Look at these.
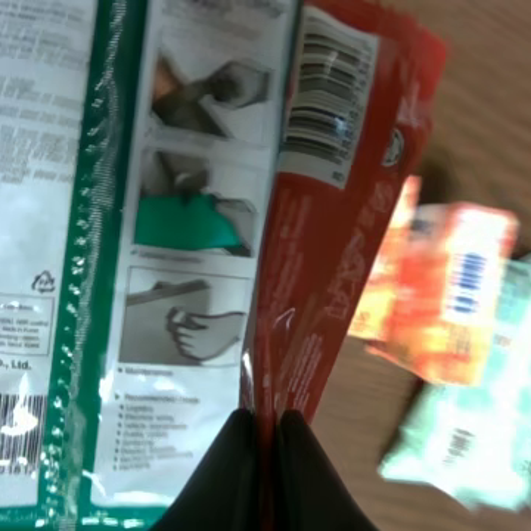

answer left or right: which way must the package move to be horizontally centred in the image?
left
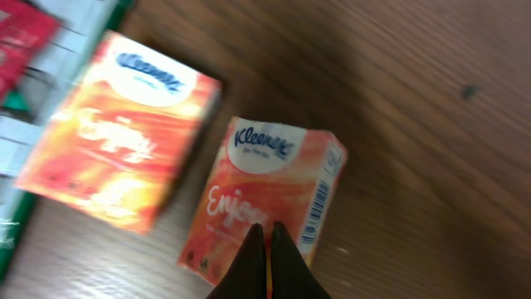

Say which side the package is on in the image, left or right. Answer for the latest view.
left
